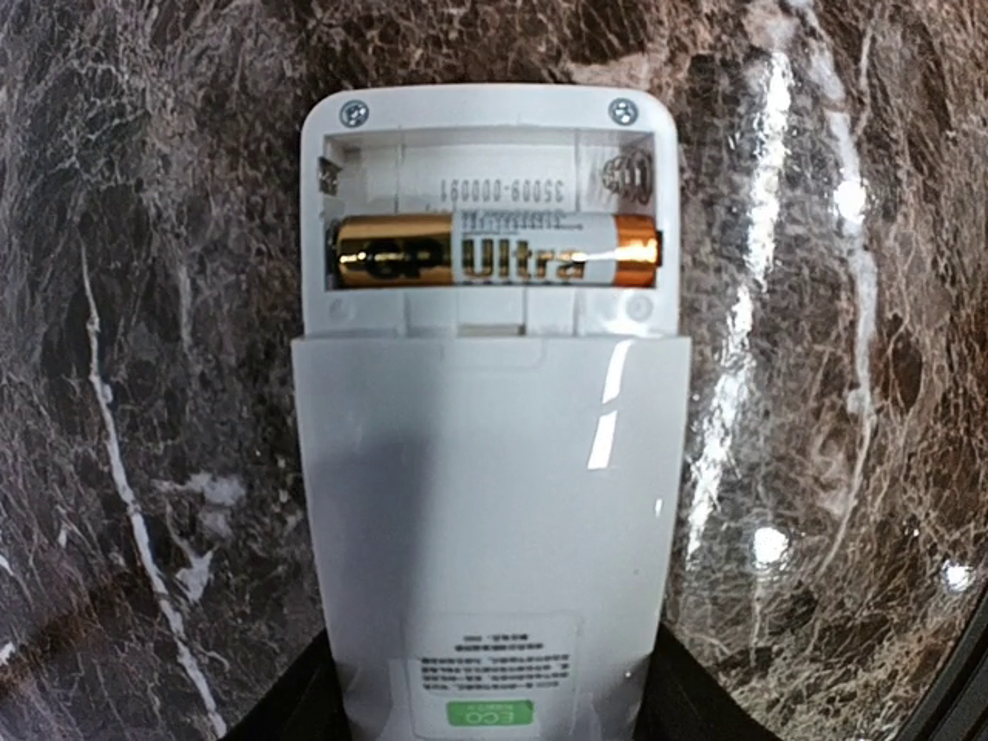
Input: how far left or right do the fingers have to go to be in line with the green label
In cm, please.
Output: 0.3 cm right.
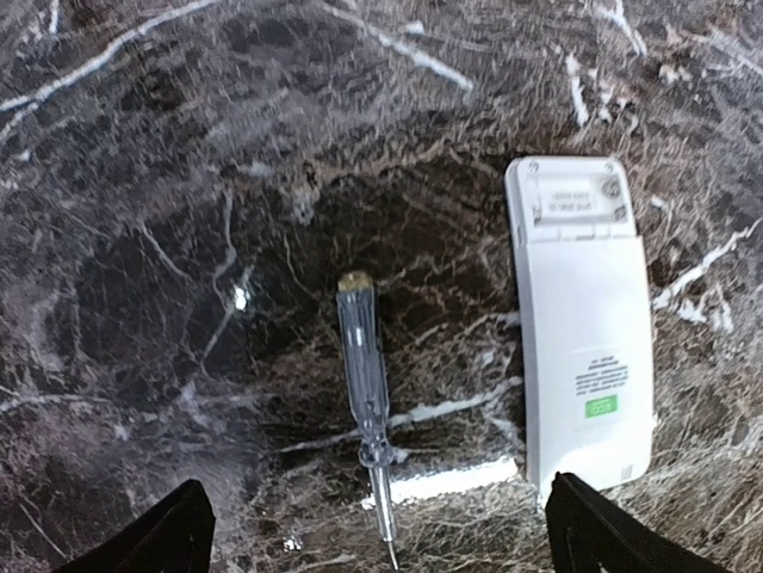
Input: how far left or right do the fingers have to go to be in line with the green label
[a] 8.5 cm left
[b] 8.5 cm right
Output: b
